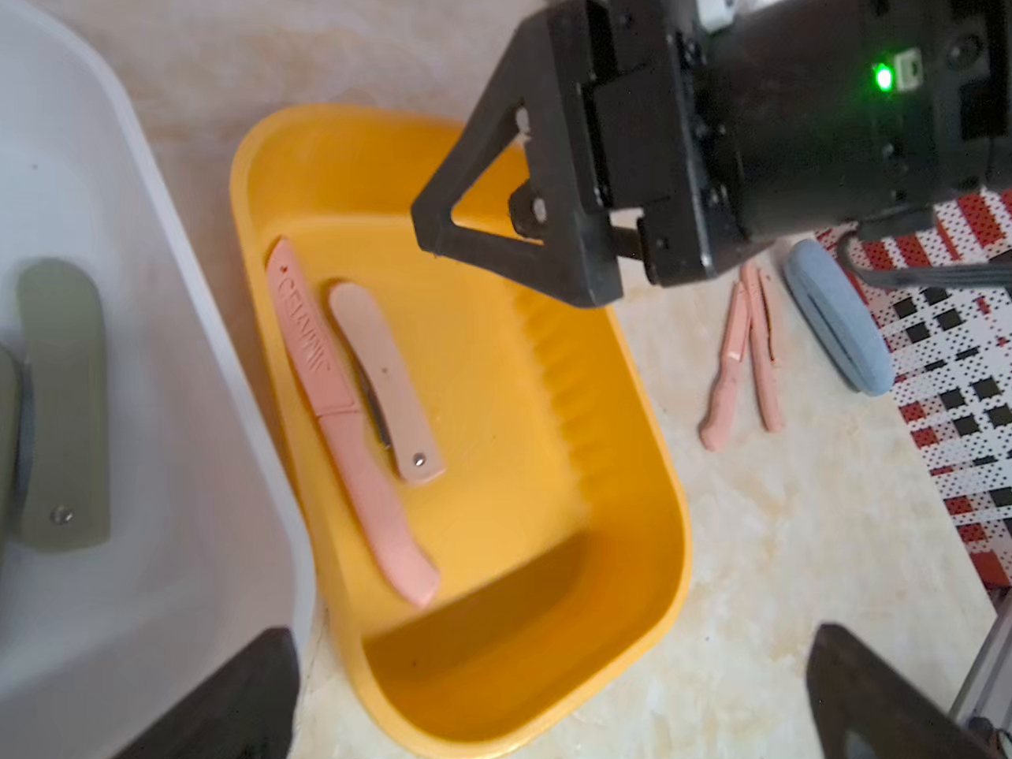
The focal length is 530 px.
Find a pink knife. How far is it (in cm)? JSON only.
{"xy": [329, 389], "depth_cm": 24.1}
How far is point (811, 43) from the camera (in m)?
0.120
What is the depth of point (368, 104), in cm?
32.0
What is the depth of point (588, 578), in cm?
27.8
